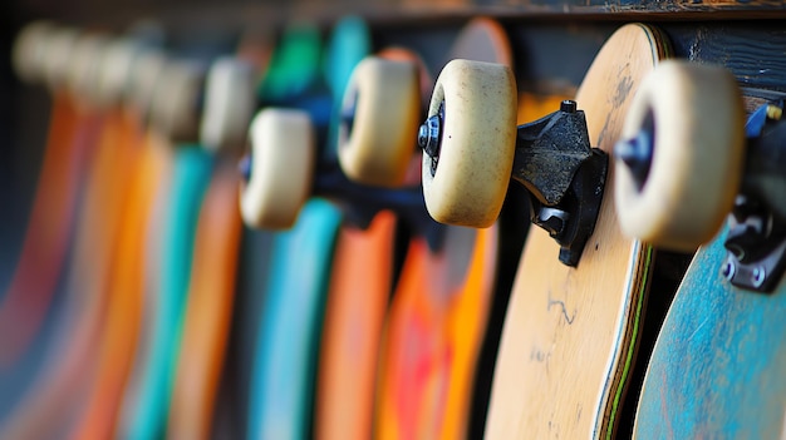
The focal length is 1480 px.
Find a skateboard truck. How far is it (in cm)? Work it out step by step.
Pixel: (760, 207)
Endpoints: (752, 290), (770, 105)
Span in pixels = sqrt((770 - 752)^2 + (290 - 105)^2) = 186 px
Physical span: about 5.7 cm
Distance from the camera = focal length * physical span / span in pixels = 1480 * 5.7 / 186 = 45.4 cm
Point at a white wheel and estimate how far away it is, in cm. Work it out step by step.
Pixel: (683, 157)
Endpoints: (666, 247), (701, 67)
Span in pixels = sqrt((701 - 666)^2 + (247 - 67)^2) = 183 px
Physical span: about 5.2 cm
Distance from the camera = focal length * physical span / span in pixels = 1480 * 5.2 / 183 = 42.1 cm
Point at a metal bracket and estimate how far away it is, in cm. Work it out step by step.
Pixel: (561, 177)
Endpoints: (553, 113), (575, 265)
Span in pixels = sqrt((575 - 553)^2 + (265 - 113)^2) = 154 px
Physical span: about 5.6 cm
Distance from the camera = focal length * physical span / span in pixels = 1480 * 5.6 / 154 = 53.8 cm
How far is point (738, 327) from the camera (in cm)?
48.3
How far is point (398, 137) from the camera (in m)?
0.704
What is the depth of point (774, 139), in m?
0.449
